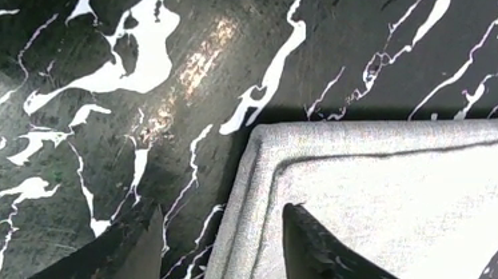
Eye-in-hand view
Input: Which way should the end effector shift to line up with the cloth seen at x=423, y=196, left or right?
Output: I'd say right.
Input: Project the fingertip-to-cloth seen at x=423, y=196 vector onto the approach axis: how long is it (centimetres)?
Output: 8 cm or so.
